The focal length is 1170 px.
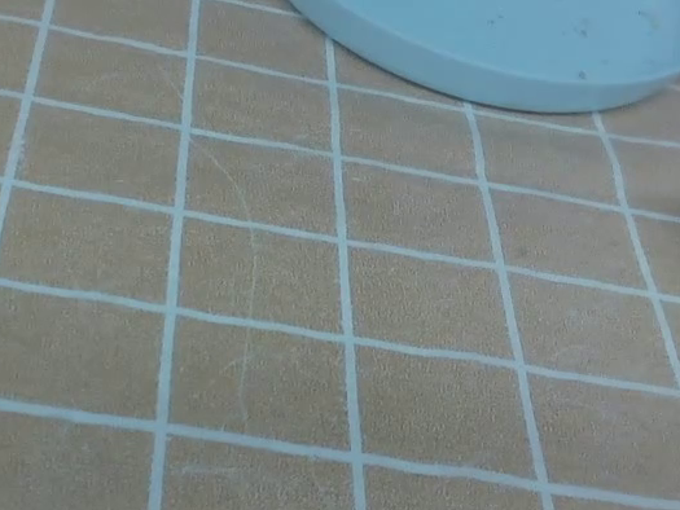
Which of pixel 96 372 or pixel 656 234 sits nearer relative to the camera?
pixel 96 372

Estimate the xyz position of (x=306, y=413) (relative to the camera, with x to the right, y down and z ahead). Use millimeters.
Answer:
(-8, 39, 284)

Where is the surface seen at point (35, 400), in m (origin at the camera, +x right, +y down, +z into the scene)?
(-0.070, 0.033, 0.262)

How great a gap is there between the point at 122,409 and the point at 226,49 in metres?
0.163

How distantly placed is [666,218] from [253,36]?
0.148m

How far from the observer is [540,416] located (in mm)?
307

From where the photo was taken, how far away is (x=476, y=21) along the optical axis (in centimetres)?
44.9

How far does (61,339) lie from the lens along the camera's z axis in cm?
27.8

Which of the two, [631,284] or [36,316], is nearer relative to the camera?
[36,316]

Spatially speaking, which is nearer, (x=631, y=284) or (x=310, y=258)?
(x=310, y=258)

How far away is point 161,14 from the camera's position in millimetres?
397

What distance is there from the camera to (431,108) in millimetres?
401

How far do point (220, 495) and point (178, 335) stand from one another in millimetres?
48

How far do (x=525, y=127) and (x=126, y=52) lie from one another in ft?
0.447

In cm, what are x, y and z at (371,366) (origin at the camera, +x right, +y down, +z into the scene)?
(0.8, 2.9, 30.2)

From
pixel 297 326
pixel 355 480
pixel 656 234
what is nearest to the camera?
pixel 355 480

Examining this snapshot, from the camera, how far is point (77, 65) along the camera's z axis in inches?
14.27

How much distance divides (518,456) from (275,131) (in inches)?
5.14

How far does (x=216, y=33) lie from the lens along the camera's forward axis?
39.8cm

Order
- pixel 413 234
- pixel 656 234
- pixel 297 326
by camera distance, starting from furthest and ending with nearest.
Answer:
pixel 656 234
pixel 413 234
pixel 297 326

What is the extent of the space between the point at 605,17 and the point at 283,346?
0.240 metres

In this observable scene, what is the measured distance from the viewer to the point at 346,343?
1.005 ft

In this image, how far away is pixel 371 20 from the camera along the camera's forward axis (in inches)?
15.79
